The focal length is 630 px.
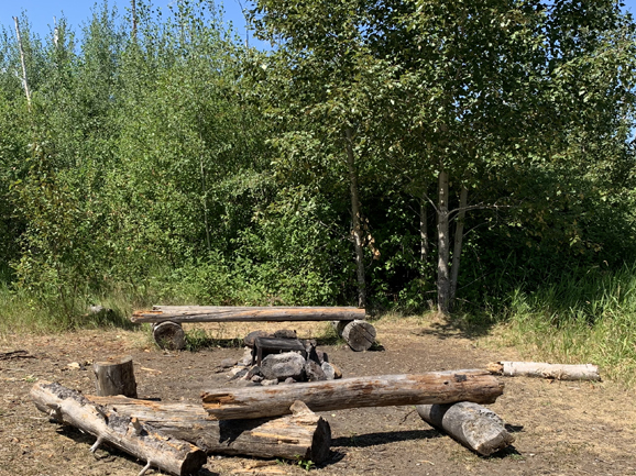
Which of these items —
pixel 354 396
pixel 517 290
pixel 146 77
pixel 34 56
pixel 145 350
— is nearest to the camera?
pixel 354 396

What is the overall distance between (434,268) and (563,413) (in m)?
5.60

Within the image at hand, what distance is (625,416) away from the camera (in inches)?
257

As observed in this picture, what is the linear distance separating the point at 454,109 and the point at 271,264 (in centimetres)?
446

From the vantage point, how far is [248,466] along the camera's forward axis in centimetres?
485

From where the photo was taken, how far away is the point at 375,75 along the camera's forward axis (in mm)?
9644

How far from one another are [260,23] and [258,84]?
1.00 meters

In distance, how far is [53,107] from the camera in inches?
890

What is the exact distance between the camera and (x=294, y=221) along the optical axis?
11858 mm

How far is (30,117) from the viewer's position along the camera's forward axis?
16.0 m

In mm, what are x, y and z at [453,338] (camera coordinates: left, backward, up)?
(-2160, -10085, -1610)

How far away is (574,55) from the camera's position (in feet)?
33.3

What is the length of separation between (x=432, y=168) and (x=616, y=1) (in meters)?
3.48

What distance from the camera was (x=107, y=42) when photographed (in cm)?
3588

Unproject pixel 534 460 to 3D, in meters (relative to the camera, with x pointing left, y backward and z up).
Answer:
(-1.80, -5.23, -1.86)

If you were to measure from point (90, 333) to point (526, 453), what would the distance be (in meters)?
6.99

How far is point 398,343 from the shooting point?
9786 mm

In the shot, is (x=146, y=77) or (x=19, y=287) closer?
(x=19, y=287)

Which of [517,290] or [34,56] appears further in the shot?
[34,56]

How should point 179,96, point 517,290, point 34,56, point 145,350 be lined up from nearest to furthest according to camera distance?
1. point 145,350
2. point 517,290
3. point 179,96
4. point 34,56

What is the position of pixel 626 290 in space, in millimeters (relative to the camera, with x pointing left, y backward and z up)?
(-4773, -10016, -840)

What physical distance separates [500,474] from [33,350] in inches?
260
